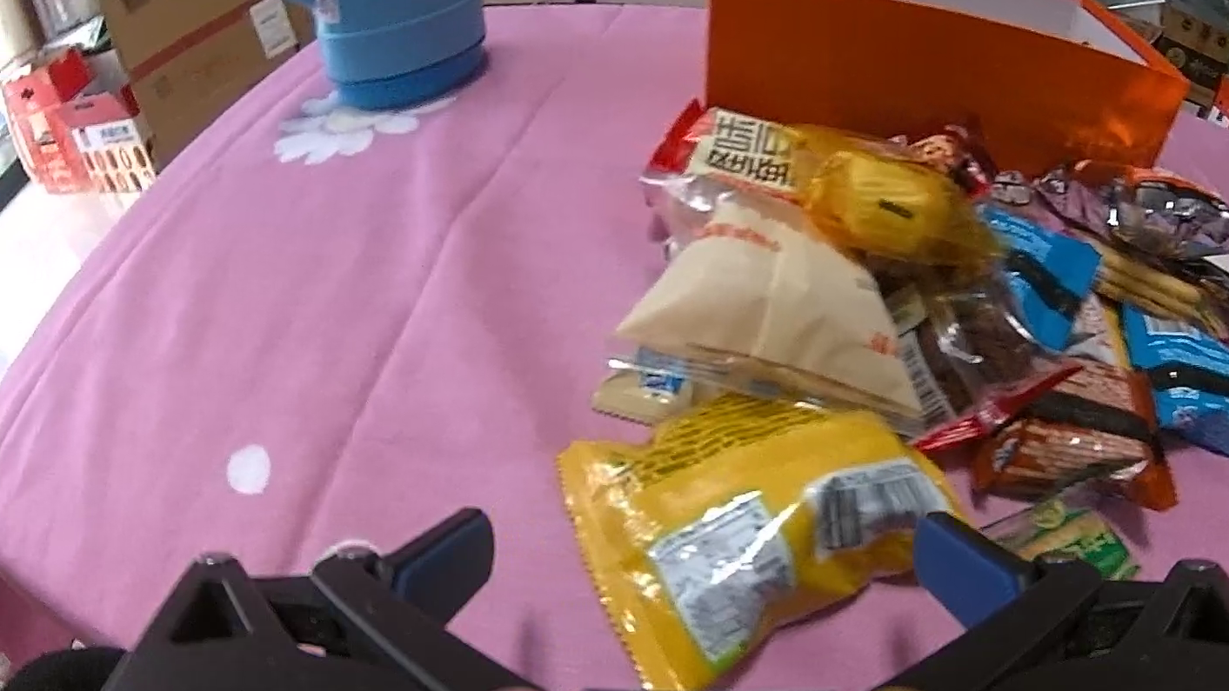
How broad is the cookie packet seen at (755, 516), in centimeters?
Maybe 9.7 cm.

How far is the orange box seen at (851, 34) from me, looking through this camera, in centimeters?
Estimated at 29.0 cm.

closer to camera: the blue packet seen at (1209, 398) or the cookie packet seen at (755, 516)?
The closer one is the cookie packet.

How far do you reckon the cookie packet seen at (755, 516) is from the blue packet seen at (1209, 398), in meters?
The distance is about 0.214 m.

